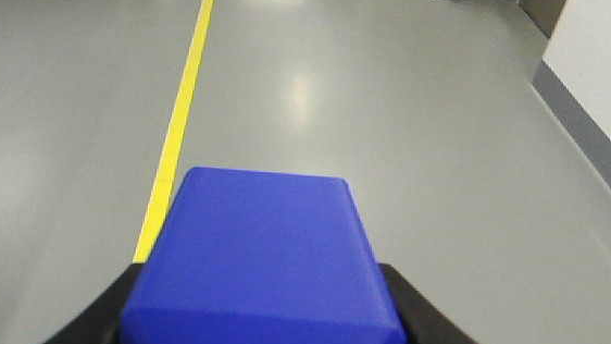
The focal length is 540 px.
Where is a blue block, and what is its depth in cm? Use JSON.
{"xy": [264, 338], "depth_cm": 8.7}
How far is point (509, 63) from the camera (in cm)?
251.7
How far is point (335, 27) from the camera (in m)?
2.659
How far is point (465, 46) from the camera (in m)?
2.624
